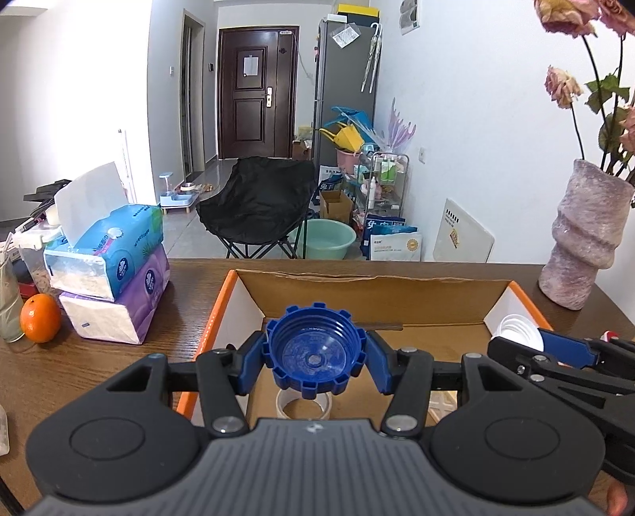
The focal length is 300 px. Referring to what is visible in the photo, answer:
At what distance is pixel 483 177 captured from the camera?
1020 mm

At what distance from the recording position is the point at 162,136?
232.0 centimetres

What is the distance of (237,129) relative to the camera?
4.031 metres

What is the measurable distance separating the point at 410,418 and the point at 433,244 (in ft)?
5.011

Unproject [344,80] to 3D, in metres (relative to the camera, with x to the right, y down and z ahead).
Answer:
(0.254, -1.689, 2.346)

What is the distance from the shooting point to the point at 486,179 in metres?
1.002

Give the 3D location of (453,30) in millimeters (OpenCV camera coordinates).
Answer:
(681, -1168, 1016)

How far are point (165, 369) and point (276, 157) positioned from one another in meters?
4.563

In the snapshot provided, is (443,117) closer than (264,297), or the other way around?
(264,297)

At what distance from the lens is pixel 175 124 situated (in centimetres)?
257.3

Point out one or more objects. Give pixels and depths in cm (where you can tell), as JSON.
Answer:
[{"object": "stacked tissue packs", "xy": [115, 270], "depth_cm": 24.0}, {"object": "blue notched cap", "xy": [316, 353], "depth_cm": 14.7}, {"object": "clear tape roll", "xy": [304, 405]}, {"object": "wooden table", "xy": [97, 378]}, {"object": "open cardboard box", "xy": [373, 288], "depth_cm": 30.9}]

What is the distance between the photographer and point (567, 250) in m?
0.344

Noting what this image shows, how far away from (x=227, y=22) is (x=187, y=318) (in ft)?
15.211

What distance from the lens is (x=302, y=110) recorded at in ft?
12.961

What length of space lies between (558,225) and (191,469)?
536 millimetres

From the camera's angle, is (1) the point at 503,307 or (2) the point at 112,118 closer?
(1) the point at 503,307

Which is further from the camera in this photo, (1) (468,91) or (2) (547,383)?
(1) (468,91)

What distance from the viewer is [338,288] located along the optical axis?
1.009 ft
